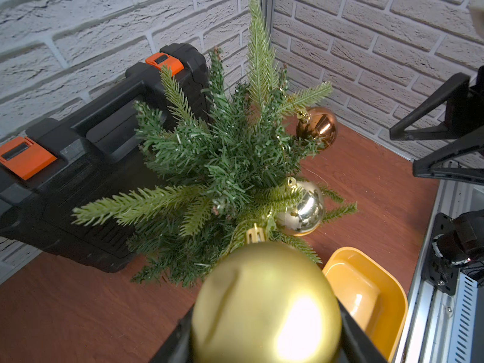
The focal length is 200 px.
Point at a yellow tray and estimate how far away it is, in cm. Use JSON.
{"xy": [370, 292], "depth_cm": 45.7}
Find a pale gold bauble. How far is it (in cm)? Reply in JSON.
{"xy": [299, 220], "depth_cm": 18.9}
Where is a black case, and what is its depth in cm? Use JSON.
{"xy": [98, 168], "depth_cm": 27.6}
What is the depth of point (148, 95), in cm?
32.3
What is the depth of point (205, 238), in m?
0.25
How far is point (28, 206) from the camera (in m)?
0.22
